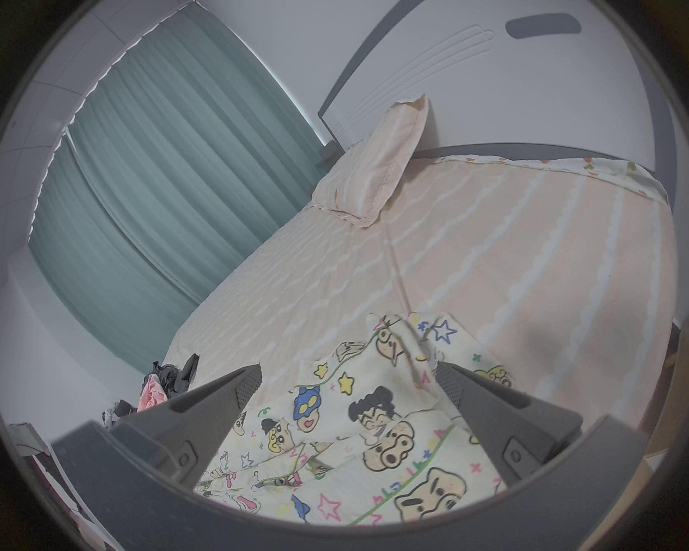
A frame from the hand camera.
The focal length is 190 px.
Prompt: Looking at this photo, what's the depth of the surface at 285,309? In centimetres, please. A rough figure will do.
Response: 39 cm

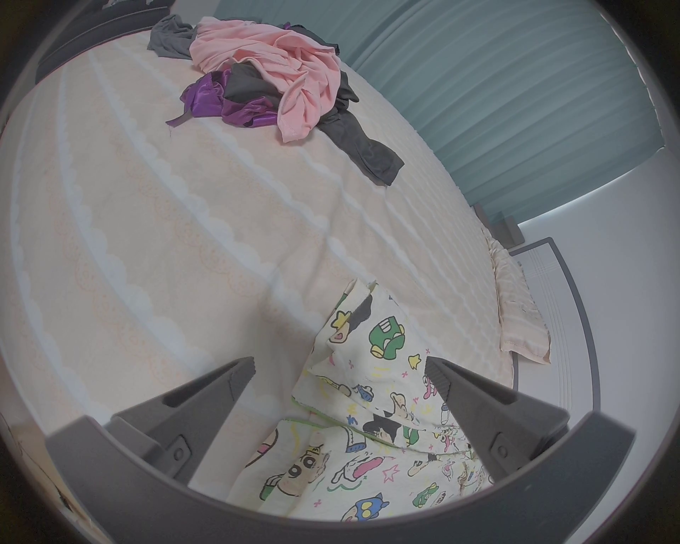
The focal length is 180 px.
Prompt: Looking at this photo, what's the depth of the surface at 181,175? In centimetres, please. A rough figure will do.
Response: 12 cm

